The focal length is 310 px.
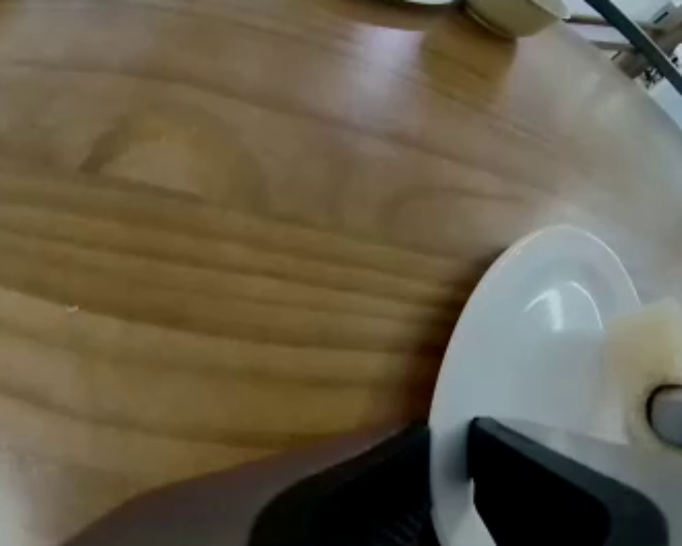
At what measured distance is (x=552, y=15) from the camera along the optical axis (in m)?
0.166

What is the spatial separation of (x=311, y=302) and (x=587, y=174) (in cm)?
21.9

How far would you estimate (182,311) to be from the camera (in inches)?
4.08

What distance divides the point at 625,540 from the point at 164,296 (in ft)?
0.437

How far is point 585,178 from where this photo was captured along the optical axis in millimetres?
176

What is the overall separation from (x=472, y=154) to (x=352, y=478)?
0.519 feet

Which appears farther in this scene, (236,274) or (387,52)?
(387,52)

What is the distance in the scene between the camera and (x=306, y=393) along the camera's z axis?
103 mm

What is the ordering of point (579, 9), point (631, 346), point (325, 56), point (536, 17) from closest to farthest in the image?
point (631, 346) → point (325, 56) → point (536, 17) → point (579, 9)

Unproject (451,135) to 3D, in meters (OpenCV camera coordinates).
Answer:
(0.056, -0.076, 0.154)

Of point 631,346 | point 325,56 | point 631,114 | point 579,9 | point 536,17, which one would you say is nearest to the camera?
point 631,346

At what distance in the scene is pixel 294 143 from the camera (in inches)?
5.16

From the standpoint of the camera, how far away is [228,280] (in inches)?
4.32

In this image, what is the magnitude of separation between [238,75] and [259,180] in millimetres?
60

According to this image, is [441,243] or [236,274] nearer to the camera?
[236,274]

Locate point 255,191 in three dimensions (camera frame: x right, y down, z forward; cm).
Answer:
(-3.3, -3.1, 12.1)

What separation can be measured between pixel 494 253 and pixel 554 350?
5.5 centimetres

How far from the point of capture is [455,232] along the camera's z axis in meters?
0.135

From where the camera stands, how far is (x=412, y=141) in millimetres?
146

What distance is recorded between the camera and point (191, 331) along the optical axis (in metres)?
0.102

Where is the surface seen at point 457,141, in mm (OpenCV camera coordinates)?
(60, -73, 154)

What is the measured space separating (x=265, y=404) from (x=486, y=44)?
0.923ft

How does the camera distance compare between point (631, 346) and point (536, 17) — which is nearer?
point (631, 346)
